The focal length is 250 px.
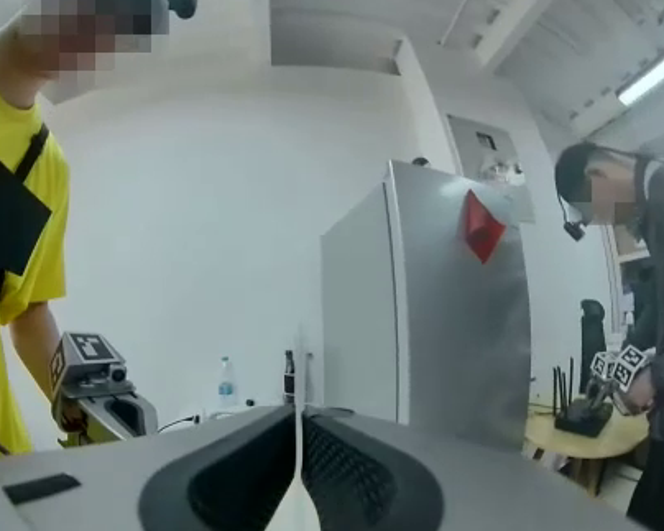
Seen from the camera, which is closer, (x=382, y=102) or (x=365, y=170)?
(x=365, y=170)

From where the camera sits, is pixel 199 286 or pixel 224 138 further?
pixel 224 138

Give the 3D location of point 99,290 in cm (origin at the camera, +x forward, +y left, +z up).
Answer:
(89.2, 111.9, -10.3)

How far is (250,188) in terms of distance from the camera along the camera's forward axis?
1142mm

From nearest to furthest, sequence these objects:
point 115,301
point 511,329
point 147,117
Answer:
point 511,329 → point 115,301 → point 147,117

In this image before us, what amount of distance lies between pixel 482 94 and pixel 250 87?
143.9 centimetres

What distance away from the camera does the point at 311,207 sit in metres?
1.178

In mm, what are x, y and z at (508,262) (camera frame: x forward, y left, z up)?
(649, -510, 15)

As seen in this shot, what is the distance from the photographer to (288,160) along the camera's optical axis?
1.213 metres

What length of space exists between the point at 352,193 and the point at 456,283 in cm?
81.7

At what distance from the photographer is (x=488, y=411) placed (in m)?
0.536

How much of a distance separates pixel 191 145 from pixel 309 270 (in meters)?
0.930

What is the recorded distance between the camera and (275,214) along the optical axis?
44.74 inches

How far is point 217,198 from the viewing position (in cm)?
110.1

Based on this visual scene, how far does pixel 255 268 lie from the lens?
1066 mm

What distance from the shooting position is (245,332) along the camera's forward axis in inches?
39.33

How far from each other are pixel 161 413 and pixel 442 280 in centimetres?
122.0

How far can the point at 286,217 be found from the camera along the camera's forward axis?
1144 millimetres

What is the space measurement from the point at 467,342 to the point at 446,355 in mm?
75

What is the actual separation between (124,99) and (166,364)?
1681 mm

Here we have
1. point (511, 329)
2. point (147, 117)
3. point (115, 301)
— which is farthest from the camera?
point (147, 117)

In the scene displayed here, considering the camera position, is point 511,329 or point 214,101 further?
point 214,101

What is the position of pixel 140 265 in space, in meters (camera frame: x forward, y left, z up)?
(0.962, 0.894, 0.012)
